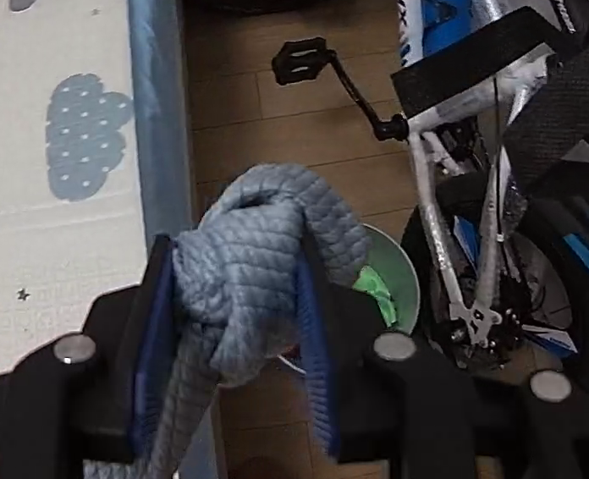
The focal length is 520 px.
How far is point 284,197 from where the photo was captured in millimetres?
120

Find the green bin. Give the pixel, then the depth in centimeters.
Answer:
[389, 267], 76.2 centimeters

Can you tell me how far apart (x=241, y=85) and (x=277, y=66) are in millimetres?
362

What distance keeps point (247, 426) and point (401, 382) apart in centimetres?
88.8

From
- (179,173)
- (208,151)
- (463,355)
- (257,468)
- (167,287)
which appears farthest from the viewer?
(208,151)

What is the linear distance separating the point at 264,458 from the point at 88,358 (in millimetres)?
892

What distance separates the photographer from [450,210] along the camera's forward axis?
2.452 ft

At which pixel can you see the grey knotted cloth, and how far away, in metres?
(258, 250), 0.109 metres

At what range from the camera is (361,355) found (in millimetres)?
83

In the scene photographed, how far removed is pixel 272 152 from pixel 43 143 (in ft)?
1.906

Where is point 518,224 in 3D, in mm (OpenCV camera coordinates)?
(296, -8, 647)

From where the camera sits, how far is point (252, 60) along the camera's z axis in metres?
1.094

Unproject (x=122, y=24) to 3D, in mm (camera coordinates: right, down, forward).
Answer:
(-205, -253, 556)

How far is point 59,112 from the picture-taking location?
52.3 centimetres

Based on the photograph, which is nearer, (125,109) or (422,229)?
(125,109)

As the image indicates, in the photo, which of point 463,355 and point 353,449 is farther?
point 463,355

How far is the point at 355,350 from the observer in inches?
3.30

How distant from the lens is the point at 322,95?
1074 millimetres

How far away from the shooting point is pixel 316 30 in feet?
3.659
